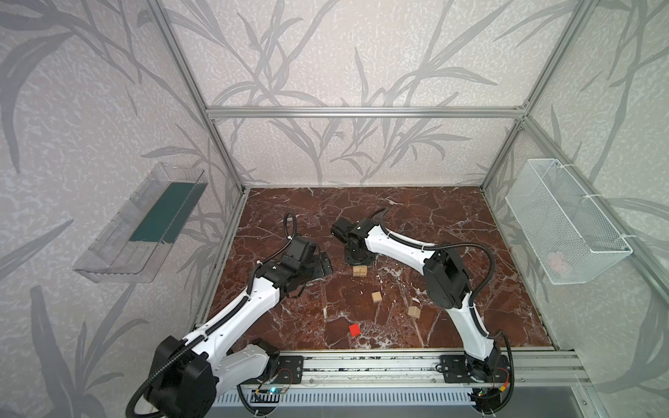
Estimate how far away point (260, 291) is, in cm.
53.1
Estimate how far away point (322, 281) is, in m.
0.936
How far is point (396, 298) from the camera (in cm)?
89.5
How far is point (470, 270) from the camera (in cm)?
96.7
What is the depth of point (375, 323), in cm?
84.3
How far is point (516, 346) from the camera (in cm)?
80.2
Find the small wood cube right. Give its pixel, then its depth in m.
(414, 311), 0.850 m
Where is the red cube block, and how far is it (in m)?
(355, 330), 0.819 m
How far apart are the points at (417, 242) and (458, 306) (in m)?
0.162
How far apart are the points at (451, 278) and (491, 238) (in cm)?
61.1
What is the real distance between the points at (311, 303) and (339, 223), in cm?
32.3
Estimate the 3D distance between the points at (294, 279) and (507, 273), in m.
0.806
